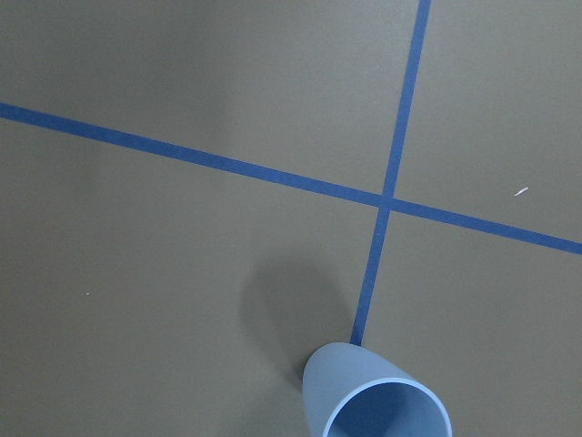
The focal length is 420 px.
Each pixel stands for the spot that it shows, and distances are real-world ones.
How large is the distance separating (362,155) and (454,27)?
13.2cm

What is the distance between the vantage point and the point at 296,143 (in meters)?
0.326

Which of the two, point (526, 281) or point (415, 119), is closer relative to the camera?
point (415, 119)

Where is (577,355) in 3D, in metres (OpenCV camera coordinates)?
(0.260, 0.122, 0.381)

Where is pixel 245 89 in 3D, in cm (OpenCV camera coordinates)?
(-3.5, -9.8, 31.6)

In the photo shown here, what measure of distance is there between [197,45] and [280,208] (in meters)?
0.134

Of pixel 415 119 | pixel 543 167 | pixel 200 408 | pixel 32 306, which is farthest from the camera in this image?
pixel 543 167

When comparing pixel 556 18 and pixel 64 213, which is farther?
pixel 556 18

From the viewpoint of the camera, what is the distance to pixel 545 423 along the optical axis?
1.239 ft

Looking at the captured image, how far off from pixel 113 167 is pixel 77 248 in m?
0.062

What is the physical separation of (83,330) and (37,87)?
17.2 cm

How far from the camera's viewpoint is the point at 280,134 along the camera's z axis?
1.059 ft

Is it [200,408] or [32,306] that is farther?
[200,408]

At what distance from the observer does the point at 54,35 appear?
0.291 m

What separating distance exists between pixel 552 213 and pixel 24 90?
16.88 inches

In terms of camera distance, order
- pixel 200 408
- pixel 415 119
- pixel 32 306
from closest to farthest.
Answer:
pixel 32 306
pixel 200 408
pixel 415 119

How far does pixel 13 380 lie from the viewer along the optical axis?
0.294m

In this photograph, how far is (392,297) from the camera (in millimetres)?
346

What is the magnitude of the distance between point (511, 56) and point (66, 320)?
0.409 metres

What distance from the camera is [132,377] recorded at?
0.309 m

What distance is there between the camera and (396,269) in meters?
0.345

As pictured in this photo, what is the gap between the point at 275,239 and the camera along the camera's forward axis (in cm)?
32.5

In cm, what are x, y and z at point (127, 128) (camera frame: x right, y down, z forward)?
(-11.7, -6.6, 30.2)
